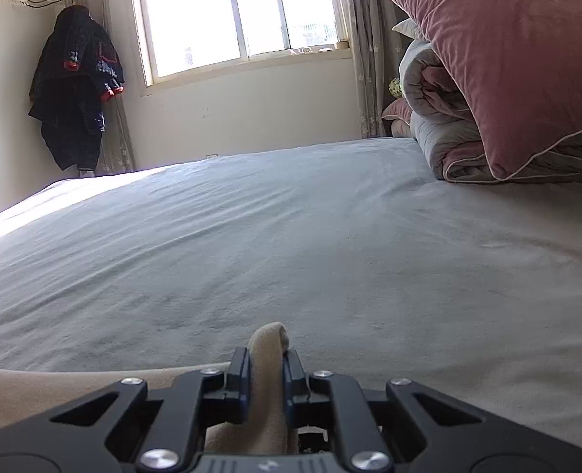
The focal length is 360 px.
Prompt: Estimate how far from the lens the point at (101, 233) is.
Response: 23.1 in

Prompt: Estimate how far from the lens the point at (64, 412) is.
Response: 2.5 in

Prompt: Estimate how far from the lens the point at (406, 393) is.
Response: 3.2 in

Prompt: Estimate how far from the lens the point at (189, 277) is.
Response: 14.7 in

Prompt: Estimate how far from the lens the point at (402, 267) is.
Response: 12.9 in

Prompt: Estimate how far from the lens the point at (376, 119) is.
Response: 78.1 in

